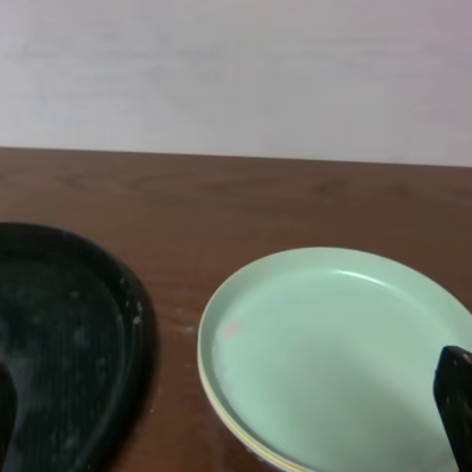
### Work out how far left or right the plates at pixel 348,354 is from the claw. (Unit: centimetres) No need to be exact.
9 centimetres to the right

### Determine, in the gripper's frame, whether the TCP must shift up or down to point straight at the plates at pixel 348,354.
down

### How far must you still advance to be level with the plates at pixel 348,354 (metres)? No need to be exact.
0.16 metres

